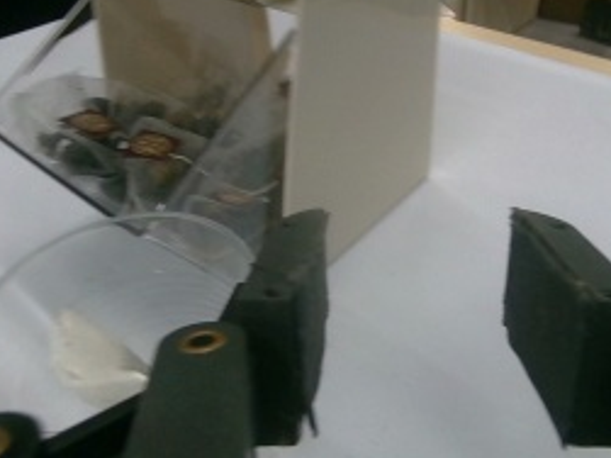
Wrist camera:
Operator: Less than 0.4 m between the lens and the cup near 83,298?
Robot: Yes.
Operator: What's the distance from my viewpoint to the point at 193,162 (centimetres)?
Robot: 23.1 cm.
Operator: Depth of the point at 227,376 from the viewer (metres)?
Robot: 0.064 m.
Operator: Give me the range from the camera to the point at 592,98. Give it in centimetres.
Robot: 35.7 cm.
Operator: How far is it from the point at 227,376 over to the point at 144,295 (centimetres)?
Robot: 21.1 cm.
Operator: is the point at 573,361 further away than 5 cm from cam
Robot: Yes.
